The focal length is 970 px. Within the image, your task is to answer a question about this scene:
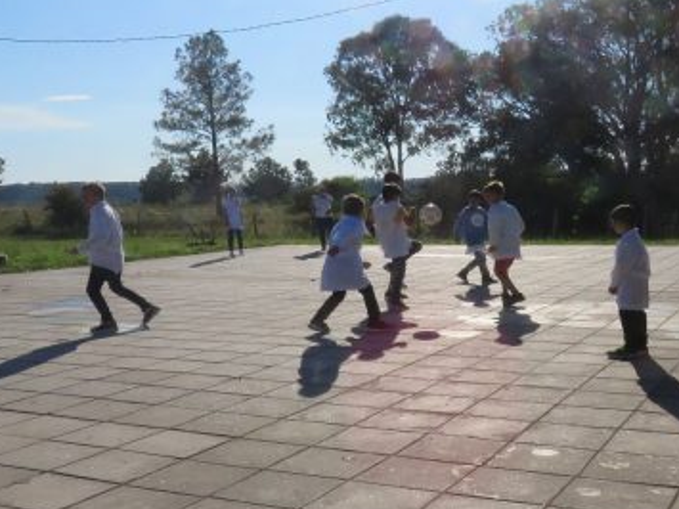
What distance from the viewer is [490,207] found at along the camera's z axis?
1165 centimetres

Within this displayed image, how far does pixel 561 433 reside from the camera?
5.41m

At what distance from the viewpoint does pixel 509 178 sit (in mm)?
35848

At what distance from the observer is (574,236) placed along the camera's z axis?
113 ft

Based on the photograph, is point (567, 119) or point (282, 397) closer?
point (282, 397)

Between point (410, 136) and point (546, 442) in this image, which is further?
point (410, 136)

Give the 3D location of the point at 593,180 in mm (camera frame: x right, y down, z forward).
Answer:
(9109, -2635, 34743)

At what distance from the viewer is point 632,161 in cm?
3351

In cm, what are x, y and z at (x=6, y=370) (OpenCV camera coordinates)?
(-271, 94, 799)

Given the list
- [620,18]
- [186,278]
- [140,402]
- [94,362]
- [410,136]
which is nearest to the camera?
[140,402]

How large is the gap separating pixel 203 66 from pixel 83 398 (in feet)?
146

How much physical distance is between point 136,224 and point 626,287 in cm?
3216

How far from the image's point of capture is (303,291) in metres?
13.4

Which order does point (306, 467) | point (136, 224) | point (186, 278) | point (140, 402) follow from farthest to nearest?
point (136, 224) → point (186, 278) → point (140, 402) → point (306, 467)

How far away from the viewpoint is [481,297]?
1205 cm

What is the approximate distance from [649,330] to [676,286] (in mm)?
4037

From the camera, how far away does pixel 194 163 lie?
50.6 metres

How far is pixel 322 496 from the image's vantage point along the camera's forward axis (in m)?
4.46

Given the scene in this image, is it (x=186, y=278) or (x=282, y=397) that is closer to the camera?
(x=282, y=397)

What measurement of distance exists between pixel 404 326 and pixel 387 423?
4080mm

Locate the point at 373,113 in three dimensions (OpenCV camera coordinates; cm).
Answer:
(163, -663, 4592)

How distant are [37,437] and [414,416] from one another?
7.34 feet

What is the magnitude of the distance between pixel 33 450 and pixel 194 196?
50.0 m
